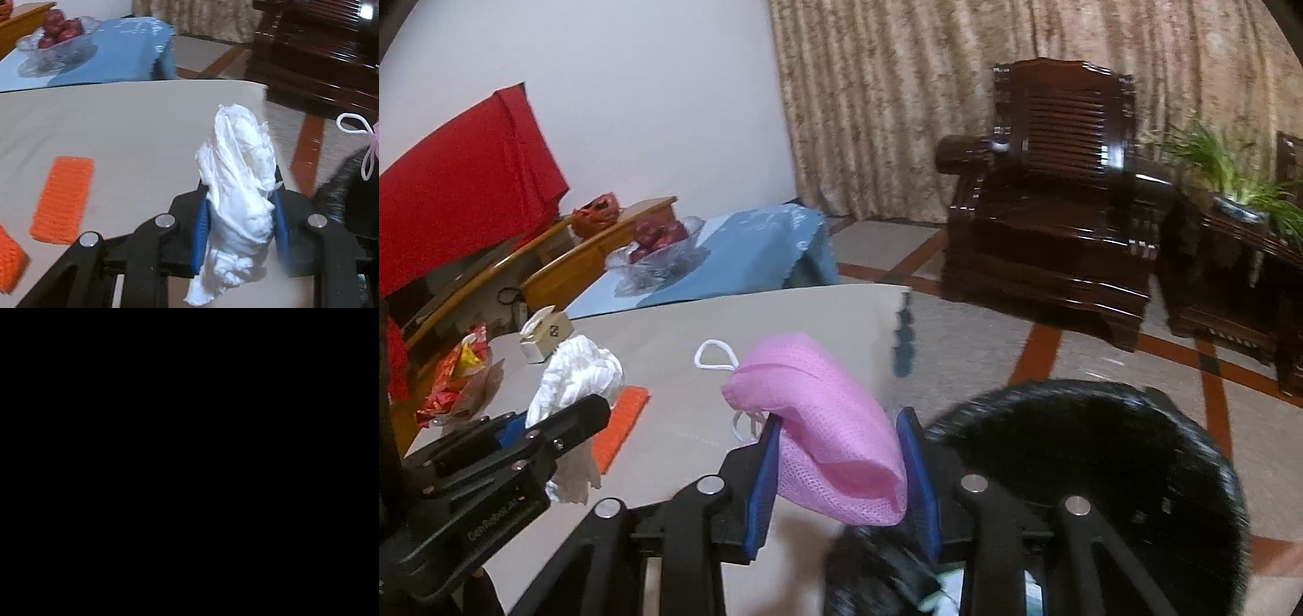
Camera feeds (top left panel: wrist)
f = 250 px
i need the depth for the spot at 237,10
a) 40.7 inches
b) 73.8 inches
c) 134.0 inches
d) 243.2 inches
b) 73.8 inches
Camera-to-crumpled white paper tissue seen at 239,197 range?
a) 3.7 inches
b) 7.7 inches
a) 3.7 inches
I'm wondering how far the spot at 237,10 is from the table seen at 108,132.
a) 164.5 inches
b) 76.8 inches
b) 76.8 inches
